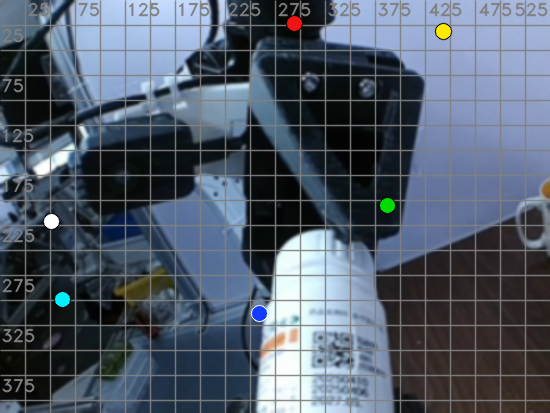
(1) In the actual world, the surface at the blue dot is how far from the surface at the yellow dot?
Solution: Best guess: 0.614 m.
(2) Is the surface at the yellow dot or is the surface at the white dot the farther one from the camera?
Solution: The surface at the white dot is farther.
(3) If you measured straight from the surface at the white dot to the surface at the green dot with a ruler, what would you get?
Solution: Close to 4.275 m.
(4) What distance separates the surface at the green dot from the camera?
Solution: I'd say 0.109 m.
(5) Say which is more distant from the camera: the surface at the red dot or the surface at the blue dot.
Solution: The surface at the blue dot is the farther one.
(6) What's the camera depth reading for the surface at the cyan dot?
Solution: Its depth is about 3.649 m.
